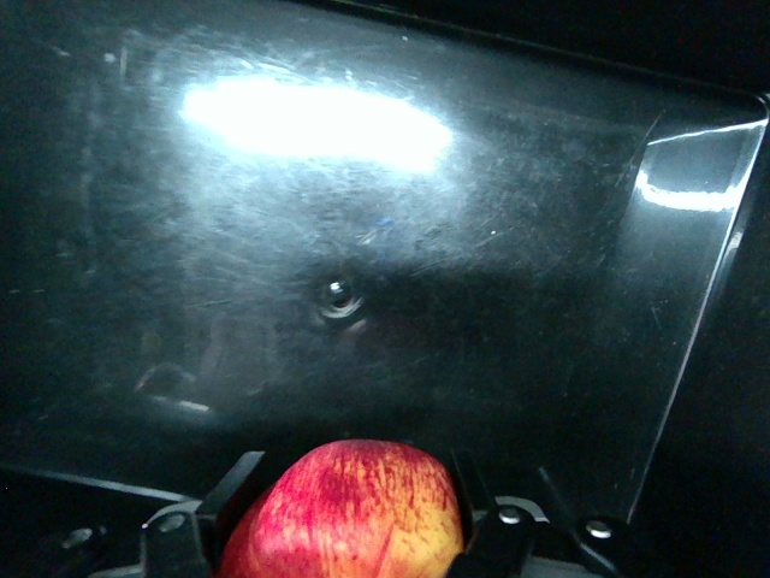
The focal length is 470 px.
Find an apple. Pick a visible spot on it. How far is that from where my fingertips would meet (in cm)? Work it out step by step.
Where the fingertips would meet: pixel (359, 470), depth: about 16.4 cm
Apple: pixel (365, 508), depth: about 11.2 cm
Forward = object depth - fingertip depth = 11.2 - 16.4 = -5.2 cm
Right of the fingertips: about 0.5 cm
Down from the fingertips: about -1.1 cm
Total distance = sqrt(forward^2 + right^2 + down^2) = sqrt((-5.2)^2 + 0.5^2 + (-1.1)^2) = 5.3 cm
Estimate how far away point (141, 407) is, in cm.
20.3
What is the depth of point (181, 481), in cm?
21.0
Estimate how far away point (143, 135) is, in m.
0.18
